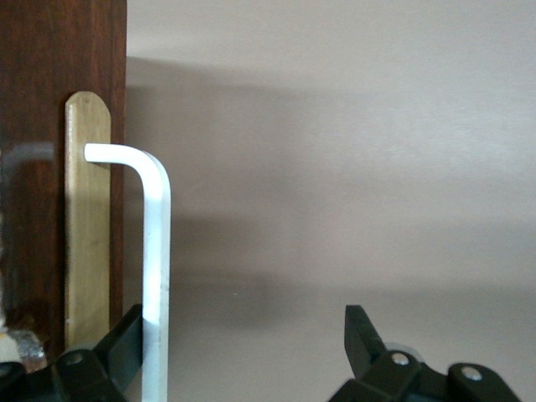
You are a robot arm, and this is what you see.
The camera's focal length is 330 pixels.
Lateral offset direction of the handle near (155,250) relative to the TCP: left or right? left
What's the distance from my viewpoint to the handle near (155,250) (centimetres)? approximately 12.8 centimetres
